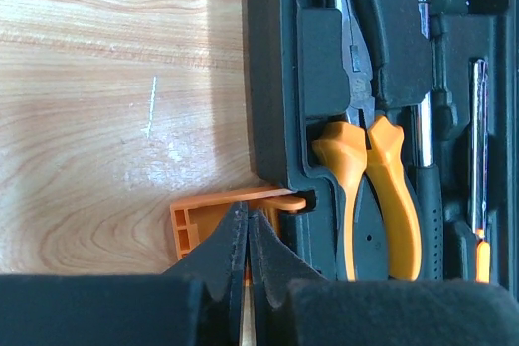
[request] Which horizontal direction in the frame leads the case at pixel (482, 19) to the orange-handled pliers at pixel (360, 144)?
[reply] Left.
[request] Tell me whether the case at pixel (482, 19) needs to go down or up in the image to reach the orange-handled pliers at pixel (360, 144).
[reply] Down.
[request] Does pushing the gripper 10 mm ahead make its fingertips undershoot the orange-handled pliers at pixel (360, 144)? (Y/N)
[reply] Y.
[request] Is 70 mm of forward travel enough to carry the fingertips beyond the point where they line up with the case at pixel (482, 19)? (Y/N)
[reply] N.
